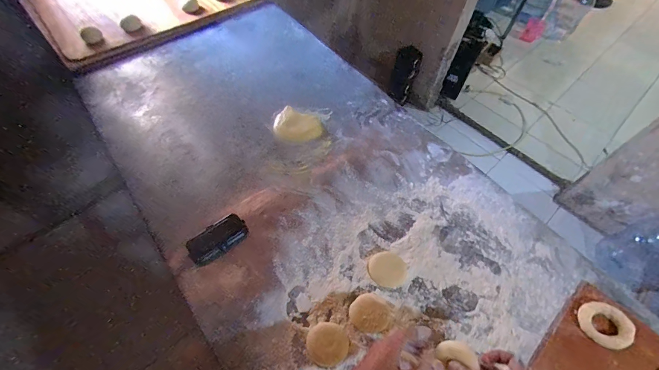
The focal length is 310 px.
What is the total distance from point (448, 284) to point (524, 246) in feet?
0.61

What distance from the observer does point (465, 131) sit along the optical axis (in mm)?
2204

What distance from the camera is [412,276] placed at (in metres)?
0.57

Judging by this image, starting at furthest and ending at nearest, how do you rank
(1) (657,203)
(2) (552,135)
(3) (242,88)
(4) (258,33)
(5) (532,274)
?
1. (2) (552,135)
2. (1) (657,203)
3. (4) (258,33)
4. (3) (242,88)
5. (5) (532,274)

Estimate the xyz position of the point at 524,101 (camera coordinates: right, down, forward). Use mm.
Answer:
(1442, -616, 2276)

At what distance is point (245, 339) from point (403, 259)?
31.2 centimetres

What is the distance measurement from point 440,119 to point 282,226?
1922mm

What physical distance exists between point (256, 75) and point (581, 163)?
83.51 inches

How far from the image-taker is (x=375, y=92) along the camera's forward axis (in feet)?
2.74

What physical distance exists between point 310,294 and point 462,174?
43.7 cm

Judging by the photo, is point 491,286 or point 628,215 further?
point 628,215

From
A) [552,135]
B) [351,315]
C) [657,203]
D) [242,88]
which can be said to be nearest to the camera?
[351,315]

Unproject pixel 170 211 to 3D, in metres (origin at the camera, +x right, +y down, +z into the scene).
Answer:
(-0.329, 0.055, 0.636)

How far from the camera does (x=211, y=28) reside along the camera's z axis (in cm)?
104.3

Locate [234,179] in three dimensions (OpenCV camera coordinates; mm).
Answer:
(-206, -13, 672)

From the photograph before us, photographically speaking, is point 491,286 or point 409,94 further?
point 409,94

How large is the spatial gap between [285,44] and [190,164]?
0.54 m

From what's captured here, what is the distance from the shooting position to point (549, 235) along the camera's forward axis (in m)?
0.63

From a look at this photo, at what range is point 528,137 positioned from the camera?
2.15 m

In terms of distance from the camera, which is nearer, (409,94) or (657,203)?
(657,203)

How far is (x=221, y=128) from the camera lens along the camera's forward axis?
0.75 metres

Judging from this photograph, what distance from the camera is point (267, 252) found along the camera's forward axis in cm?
58.8

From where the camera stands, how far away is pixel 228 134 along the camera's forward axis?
741 mm
